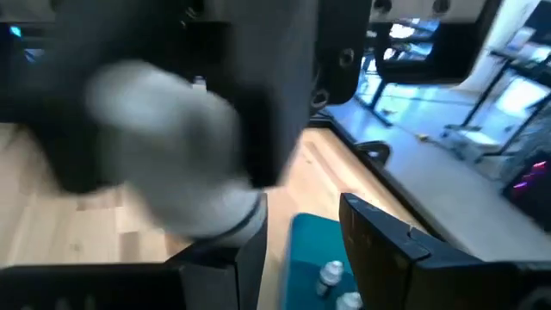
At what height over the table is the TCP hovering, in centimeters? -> 20.0 cm
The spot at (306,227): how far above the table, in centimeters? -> 5.3 cm
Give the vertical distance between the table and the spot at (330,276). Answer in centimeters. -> 3.4 cm
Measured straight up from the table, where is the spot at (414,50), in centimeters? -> 25.6 cm
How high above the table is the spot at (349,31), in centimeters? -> 25.9 cm
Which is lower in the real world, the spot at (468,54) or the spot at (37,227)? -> The spot at (37,227)
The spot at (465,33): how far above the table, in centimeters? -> 26.8 cm
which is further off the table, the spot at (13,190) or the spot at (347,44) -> The spot at (347,44)
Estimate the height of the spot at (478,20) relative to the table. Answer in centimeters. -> 27.4 cm
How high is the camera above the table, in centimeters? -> 27.1 cm
